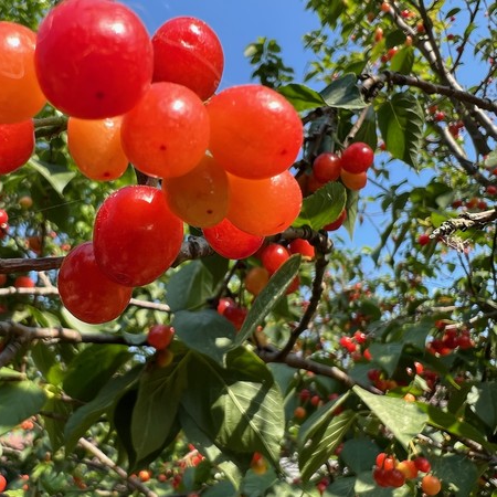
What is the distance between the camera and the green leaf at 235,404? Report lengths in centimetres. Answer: 44.2 cm
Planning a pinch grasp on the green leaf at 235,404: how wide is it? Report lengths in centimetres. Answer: 4.5 cm
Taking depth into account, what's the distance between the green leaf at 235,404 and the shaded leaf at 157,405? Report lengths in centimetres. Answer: 4.0 cm
